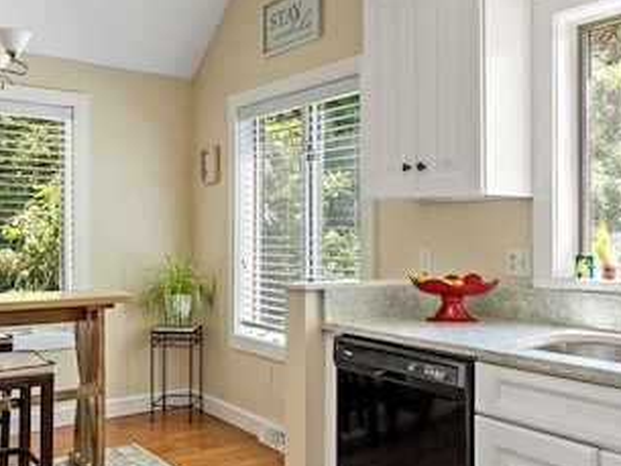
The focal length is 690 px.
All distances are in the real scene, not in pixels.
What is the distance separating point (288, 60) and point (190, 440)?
2314 millimetres

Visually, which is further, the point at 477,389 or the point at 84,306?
the point at 84,306

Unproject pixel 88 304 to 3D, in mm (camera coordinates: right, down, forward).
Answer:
(-1048, 335, 3209)

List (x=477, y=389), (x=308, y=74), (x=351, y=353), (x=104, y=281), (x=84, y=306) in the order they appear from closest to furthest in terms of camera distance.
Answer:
(x=477, y=389) < (x=351, y=353) < (x=84, y=306) < (x=308, y=74) < (x=104, y=281)

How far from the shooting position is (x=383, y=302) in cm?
280

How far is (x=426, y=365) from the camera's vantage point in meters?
2.21

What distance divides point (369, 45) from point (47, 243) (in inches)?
100

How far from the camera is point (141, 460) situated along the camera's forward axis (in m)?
3.70

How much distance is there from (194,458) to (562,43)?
2760 mm

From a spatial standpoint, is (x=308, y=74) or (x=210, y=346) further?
(x=210, y=346)

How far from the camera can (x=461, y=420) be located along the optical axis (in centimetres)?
212

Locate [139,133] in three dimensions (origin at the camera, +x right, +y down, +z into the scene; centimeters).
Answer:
(-118, -69, 470)

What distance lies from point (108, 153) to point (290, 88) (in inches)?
55.9

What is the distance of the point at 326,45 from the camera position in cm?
369

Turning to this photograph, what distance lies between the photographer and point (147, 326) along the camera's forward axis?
4.73 m

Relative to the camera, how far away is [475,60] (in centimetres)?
256

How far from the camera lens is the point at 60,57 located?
171 inches

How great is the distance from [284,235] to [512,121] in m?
1.79

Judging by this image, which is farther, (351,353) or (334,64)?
(334,64)

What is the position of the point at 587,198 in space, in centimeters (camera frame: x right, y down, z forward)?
(106, -13, 268)

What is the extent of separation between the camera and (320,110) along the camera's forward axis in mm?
3802

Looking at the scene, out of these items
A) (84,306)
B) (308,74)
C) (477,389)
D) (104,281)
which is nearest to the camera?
(477,389)

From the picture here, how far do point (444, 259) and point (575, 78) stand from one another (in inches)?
36.1
